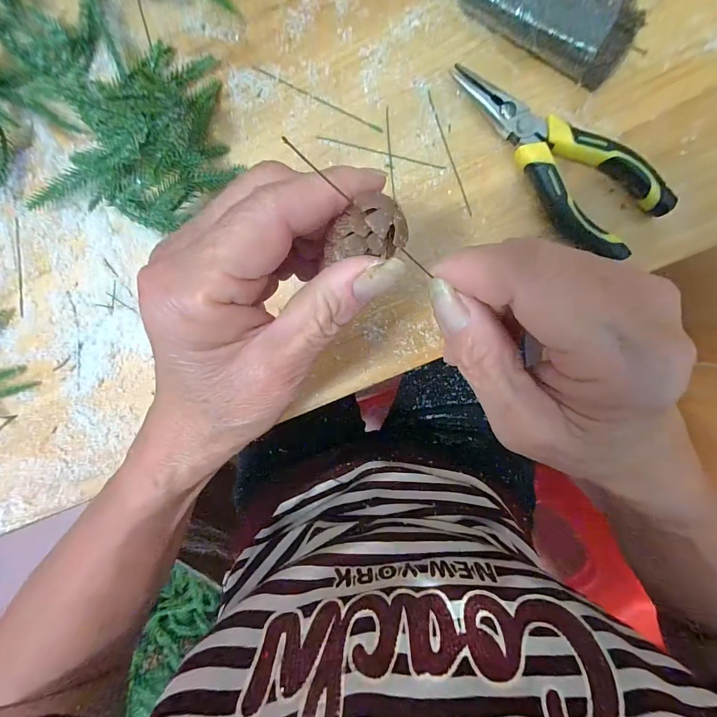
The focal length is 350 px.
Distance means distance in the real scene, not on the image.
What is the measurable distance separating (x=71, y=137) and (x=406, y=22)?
0.25 meters

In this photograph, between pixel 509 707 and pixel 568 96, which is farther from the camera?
pixel 568 96

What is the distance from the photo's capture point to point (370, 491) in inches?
12.26

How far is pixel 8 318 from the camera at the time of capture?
26.1 centimetres

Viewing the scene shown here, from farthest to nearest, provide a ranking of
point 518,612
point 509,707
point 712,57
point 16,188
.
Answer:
1. point 16,188
2. point 712,57
3. point 518,612
4. point 509,707

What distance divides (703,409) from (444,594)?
59.7cm

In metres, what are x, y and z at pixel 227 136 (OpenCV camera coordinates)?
(-0.093, -0.158, 0.245)

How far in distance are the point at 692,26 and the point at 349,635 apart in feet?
1.39

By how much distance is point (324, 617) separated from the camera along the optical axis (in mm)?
194

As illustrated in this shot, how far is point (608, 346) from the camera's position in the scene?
0.314 feet

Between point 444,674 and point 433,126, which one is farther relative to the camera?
point 433,126

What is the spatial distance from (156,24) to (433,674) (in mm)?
442

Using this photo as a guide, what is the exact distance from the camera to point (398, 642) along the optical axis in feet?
0.59

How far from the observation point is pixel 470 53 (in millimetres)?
231

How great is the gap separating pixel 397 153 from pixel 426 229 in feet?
0.18

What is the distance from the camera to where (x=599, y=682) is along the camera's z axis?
173 mm

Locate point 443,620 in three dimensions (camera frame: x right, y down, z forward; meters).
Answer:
(0.049, 0.150, 0.197)

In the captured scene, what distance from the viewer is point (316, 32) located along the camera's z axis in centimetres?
23.7

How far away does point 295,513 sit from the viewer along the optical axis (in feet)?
1.05

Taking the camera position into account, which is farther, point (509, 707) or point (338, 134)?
point (338, 134)

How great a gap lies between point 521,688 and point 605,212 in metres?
0.29

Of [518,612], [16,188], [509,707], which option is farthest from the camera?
[16,188]

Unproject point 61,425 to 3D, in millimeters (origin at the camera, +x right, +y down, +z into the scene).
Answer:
(-228, 52, 265)
